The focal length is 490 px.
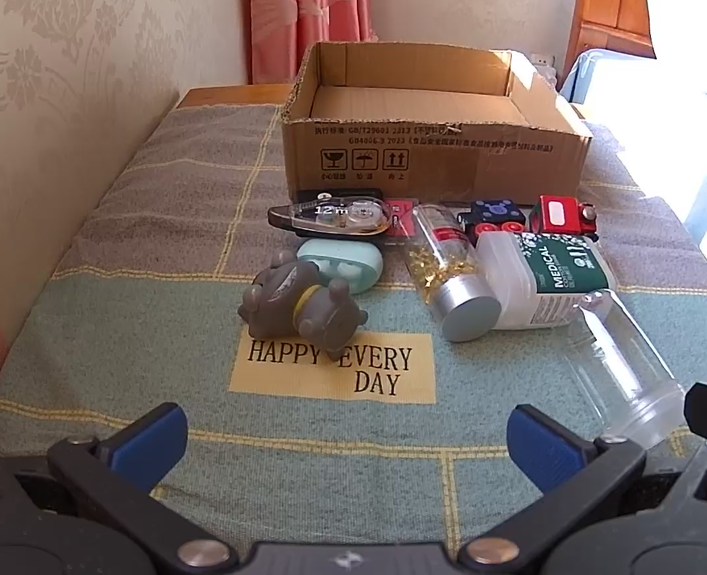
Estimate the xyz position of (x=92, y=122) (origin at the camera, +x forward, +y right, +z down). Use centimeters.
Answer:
(39.6, -24.5, -15.5)

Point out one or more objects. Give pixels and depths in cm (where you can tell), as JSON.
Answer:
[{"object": "red toy train", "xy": [558, 215], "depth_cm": 33.0}, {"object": "silver-capped vial", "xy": [450, 278], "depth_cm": 29.3}, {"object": "patterned wall", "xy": [24, 14], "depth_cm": 26.3}, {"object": "empty cardboard box", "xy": [436, 149], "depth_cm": 37.4}, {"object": "clear plastic tube", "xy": [624, 364]}, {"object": "correction tape", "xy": [334, 215], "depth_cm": 35.0}]

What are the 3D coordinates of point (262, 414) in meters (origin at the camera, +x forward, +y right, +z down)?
(0.268, -0.051, 0.071)

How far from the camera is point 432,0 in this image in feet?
4.515

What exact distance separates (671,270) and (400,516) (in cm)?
31.6

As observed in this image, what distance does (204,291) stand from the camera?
33.9 centimetres

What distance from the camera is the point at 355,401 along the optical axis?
0.275 metres

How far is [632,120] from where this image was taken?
1.024 m

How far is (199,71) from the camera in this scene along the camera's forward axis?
69.6 cm

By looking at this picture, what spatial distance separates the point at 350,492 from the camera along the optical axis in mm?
234

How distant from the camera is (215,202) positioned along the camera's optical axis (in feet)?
1.351

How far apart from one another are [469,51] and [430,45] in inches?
1.93

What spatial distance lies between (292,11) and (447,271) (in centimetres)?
84.7

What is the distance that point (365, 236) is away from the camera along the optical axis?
344 millimetres

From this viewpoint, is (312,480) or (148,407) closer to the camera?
(312,480)

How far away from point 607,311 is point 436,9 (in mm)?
1455

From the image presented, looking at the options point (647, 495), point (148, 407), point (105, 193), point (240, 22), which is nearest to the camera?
point (647, 495)

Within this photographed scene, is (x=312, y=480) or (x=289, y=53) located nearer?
(x=312, y=480)
